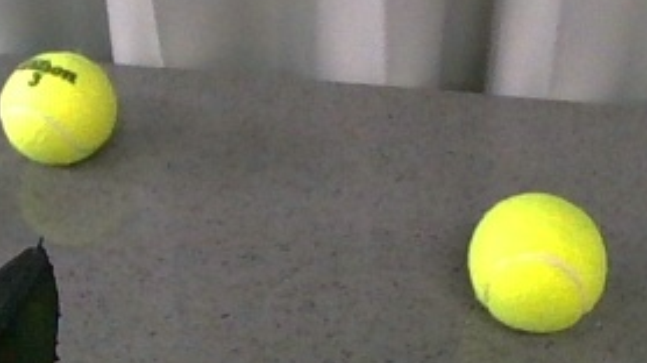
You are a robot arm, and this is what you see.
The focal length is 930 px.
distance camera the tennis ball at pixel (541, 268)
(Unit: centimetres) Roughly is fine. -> 44 cm
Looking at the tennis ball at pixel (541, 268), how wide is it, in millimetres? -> 67 mm
